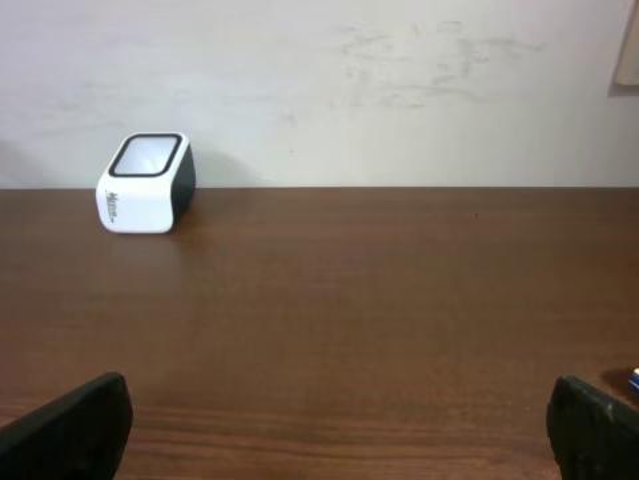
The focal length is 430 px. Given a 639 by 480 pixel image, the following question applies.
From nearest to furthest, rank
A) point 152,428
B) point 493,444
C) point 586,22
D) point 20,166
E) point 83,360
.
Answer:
point 493,444, point 152,428, point 83,360, point 586,22, point 20,166

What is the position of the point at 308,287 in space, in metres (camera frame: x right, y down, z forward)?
(-0.010, 0.046, 0.420)

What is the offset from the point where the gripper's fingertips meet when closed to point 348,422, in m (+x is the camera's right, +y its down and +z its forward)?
(0.016, 0.086, 0.191)

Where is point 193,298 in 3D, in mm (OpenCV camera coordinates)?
(-118, 55, 414)

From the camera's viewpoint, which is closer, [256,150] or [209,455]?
[209,455]

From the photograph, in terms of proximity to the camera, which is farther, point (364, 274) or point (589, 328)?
point (364, 274)

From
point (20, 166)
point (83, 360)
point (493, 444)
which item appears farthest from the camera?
point (20, 166)

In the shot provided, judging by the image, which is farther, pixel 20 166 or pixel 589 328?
pixel 20 166

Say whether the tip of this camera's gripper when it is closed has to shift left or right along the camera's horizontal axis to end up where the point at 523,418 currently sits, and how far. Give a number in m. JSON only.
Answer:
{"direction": "right", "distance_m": 0.132}

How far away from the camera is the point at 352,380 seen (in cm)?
31.7

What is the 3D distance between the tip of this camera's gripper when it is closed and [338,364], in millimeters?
244

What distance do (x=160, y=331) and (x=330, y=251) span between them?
19.2cm

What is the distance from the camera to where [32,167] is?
0.66 metres

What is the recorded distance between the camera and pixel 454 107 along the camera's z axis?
0.57m

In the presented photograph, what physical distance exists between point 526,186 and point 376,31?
30.4 centimetres

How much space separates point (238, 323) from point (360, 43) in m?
0.38

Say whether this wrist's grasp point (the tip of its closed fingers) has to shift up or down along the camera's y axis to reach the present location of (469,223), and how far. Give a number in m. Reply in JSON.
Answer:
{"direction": "up", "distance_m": 0.055}

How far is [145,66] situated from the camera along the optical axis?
1.888ft

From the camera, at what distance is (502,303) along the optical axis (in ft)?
1.26

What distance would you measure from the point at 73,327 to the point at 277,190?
1.073 ft

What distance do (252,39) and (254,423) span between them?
46.1cm

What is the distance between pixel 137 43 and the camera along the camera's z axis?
1.845 feet

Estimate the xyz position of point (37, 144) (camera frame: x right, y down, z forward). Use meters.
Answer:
(-0.409, -0.139, 0.640)

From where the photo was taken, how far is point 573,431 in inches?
3.26

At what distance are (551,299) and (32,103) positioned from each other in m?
0.69

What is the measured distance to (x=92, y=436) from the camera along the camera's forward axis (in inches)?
3.27

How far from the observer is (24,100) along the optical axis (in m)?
0.61
